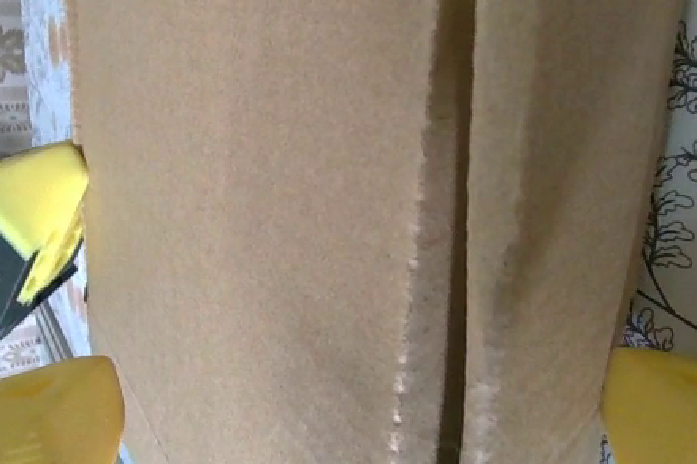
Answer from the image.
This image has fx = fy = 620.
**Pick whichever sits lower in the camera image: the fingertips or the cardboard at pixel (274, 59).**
the fingertips

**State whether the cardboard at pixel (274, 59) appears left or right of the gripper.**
left

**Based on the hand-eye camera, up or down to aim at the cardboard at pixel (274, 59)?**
up

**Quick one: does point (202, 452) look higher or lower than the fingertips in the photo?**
lower

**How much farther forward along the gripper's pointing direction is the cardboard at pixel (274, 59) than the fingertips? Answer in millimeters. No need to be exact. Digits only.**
20

